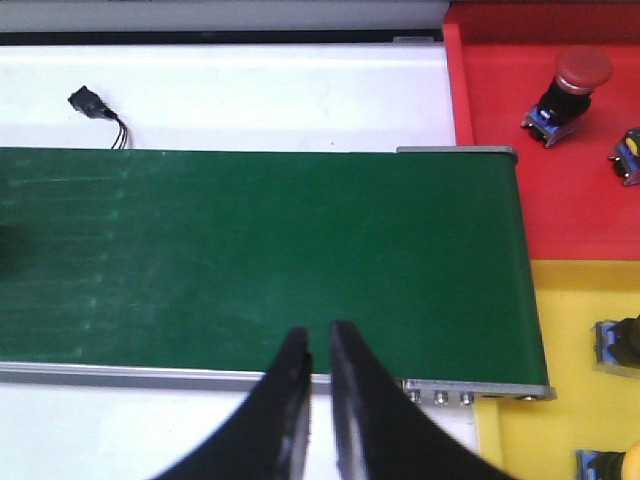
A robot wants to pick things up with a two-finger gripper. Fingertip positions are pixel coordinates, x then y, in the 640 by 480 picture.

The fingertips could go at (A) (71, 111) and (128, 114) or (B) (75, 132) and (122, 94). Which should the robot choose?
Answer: B

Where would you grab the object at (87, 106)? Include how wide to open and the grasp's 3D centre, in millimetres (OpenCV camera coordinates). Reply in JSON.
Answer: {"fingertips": [[70, 133], [115, 83]], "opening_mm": 63, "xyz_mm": [-206, -109, 442]}

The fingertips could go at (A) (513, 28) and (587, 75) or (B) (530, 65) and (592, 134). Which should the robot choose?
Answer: B

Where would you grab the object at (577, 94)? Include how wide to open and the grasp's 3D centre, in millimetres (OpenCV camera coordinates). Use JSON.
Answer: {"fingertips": [[530, 79], [609, 109]], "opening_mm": 59, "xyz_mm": [181, -100, 364]}

